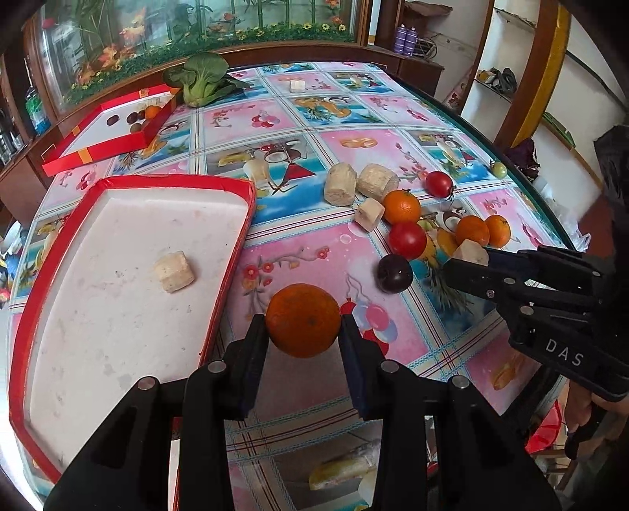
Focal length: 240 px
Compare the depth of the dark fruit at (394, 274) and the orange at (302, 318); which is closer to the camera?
orange
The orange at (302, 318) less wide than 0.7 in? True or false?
False.
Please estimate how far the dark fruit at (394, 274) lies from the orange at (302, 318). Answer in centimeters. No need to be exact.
8
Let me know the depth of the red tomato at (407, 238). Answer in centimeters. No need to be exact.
17
